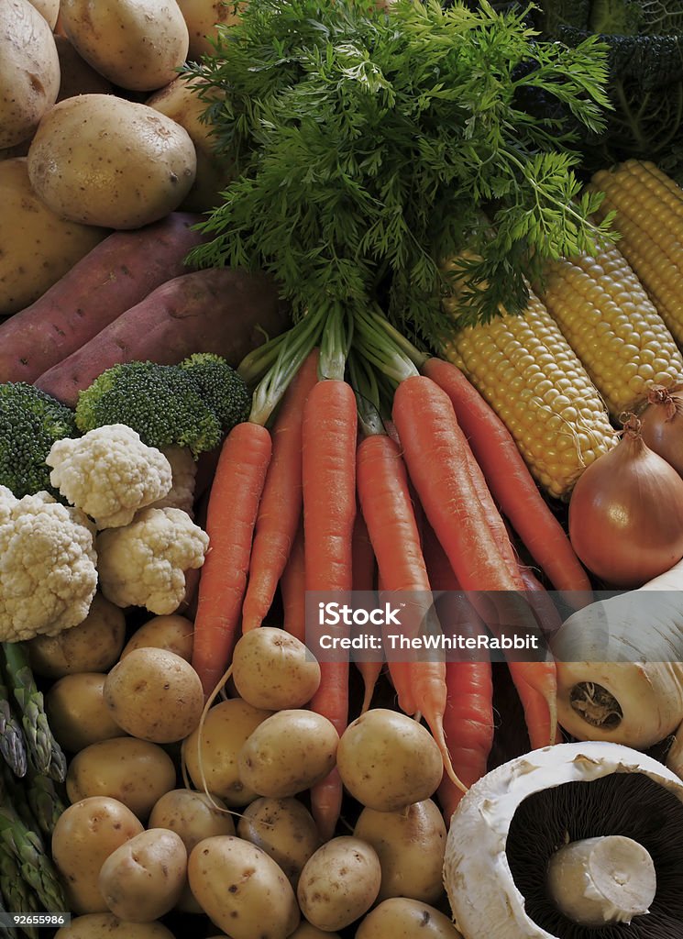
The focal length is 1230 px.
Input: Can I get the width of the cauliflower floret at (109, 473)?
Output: Maybe 56 mm.
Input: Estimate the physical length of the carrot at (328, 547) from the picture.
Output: around 217 mm
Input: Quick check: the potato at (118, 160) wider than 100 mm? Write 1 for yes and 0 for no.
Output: 0
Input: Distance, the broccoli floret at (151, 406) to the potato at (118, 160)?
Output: Looks like 145 mm.
